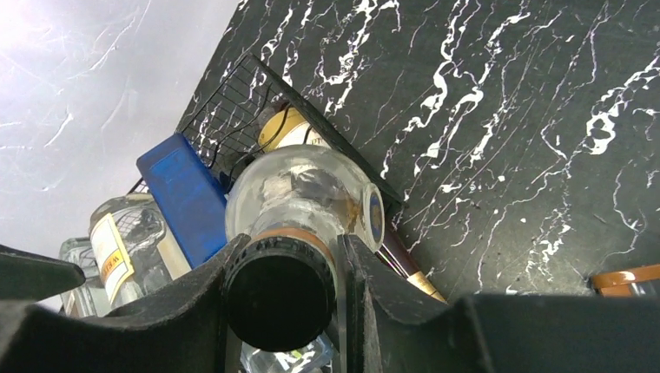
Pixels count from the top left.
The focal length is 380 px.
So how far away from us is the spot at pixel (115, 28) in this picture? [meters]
0.54 meters.
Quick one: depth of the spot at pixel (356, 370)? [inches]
4 inches.
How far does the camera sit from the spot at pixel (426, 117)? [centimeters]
46 centimeters.
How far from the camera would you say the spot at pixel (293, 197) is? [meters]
0.15 meters.
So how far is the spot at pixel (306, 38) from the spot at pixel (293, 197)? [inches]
19 inches.
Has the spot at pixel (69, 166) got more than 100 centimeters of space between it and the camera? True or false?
False.
